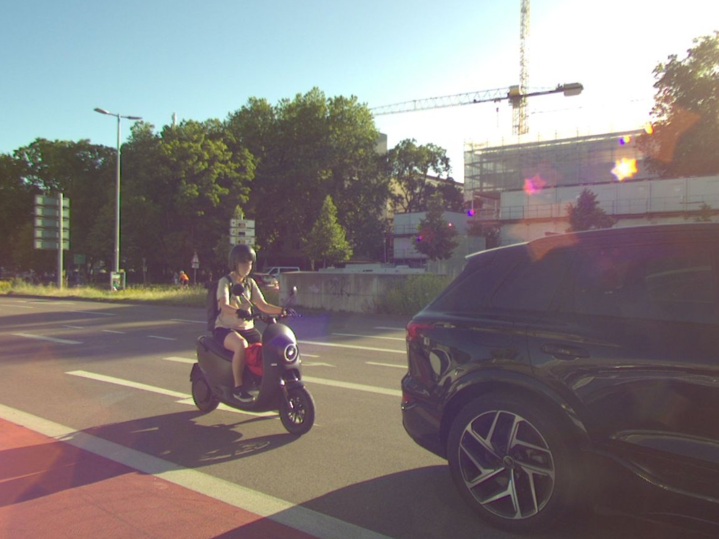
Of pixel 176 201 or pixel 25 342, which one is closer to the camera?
pixel 25 342

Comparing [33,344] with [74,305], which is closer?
[33,344]

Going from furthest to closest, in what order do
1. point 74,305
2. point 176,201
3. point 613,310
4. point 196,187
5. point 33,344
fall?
point 196,187 → point 176,201 → point 74,305 → point 33,344 → point 613,310

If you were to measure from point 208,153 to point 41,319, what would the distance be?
153 feet

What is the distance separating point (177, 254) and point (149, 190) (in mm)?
14628

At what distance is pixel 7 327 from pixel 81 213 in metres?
66.5

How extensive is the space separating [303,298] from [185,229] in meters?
50.0

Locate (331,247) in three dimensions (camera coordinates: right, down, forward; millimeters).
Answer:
(-1924, -1459, 40442)

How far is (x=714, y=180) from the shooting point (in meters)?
44.0

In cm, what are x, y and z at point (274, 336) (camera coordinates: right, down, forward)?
(-73, 56, 527)

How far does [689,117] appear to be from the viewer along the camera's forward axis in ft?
172

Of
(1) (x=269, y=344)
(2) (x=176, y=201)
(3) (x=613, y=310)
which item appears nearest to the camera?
(3) (x=613, y=310)

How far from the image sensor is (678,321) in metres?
3.00

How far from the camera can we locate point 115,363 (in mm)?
9567

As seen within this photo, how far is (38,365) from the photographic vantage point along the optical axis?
31.2ft

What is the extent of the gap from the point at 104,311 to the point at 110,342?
9.48m

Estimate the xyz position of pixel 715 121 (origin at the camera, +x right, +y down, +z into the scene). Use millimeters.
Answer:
(29703, -12039, 50976)

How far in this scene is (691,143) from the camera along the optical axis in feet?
180

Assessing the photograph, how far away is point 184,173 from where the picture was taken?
63107mm

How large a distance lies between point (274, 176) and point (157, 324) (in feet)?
207

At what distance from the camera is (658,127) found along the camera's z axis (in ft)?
198

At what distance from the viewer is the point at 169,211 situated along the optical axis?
6470 centimetres
